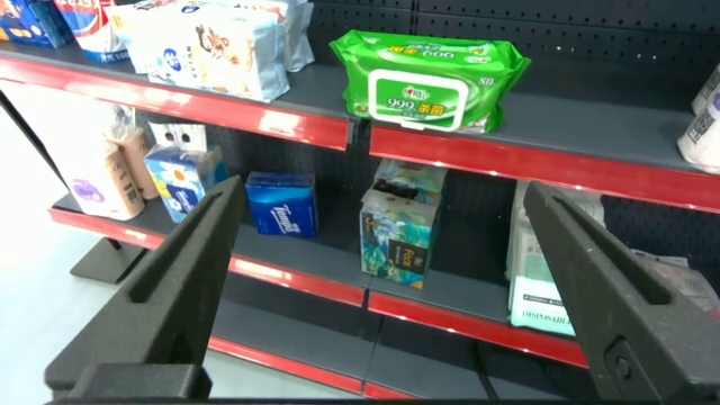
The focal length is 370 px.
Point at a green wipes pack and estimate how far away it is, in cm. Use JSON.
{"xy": [431, 83], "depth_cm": 41.8}
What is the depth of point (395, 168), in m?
0.737
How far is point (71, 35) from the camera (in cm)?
71.6
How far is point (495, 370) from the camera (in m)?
0.994
